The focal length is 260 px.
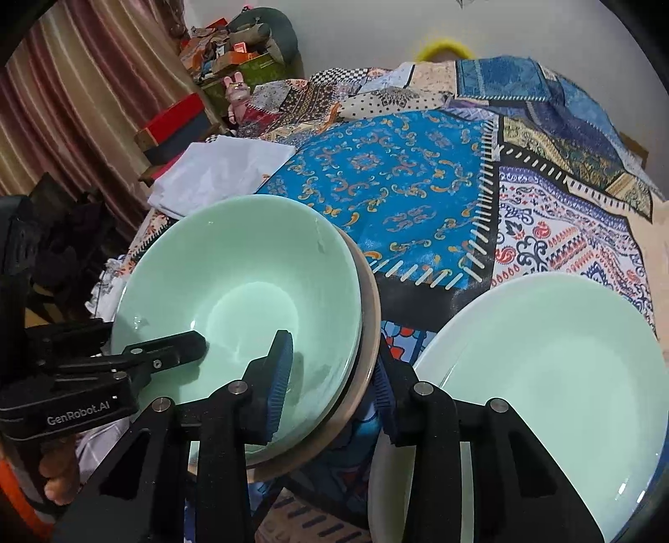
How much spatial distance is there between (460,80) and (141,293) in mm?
794

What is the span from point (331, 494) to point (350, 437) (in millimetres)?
35

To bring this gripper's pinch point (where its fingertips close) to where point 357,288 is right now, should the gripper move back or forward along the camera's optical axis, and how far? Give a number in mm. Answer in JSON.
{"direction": "back", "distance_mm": 27}

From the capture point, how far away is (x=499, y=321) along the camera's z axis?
4.04 inches

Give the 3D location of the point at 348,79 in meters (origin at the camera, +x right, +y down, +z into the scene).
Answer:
(0.075, -0.705, 0.718)

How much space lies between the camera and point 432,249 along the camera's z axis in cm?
16.4

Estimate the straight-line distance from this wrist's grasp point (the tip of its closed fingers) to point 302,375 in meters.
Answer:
0.020

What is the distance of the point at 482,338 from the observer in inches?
4.01

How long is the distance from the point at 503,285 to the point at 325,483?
13.8 cm

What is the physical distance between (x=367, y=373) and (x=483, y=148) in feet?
0.821

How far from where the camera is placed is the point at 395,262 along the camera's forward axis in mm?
170

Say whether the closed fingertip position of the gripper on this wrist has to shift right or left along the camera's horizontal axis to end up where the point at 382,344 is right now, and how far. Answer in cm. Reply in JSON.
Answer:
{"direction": "right", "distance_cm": 2.2}

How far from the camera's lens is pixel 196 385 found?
0.139 m

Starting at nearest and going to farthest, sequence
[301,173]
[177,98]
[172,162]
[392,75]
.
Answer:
[301,173], [392,75], [172,162], [177,98]

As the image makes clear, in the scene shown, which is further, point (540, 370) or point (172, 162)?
point (172, 162)

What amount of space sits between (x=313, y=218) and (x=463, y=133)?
235mm

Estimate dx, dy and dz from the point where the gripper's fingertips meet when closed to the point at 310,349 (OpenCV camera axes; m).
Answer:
(-0.010, 0.002, 0.004)

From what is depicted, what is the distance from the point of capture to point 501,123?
8.54 inches

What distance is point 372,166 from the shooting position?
240mm

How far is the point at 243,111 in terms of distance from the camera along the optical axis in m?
0.791

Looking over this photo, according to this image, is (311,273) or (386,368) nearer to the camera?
(386,368)

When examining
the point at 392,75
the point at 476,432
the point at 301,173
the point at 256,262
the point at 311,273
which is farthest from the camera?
the point at 392,75

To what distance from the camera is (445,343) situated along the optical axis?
0.106 metres

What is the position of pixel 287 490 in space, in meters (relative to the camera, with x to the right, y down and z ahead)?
(-0.021, 0.115, 0.104)

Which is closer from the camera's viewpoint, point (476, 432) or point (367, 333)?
point (476, 432)

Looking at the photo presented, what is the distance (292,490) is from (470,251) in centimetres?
17.9

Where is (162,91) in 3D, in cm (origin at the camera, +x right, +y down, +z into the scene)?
(-100.0, -112.9, 101.5)
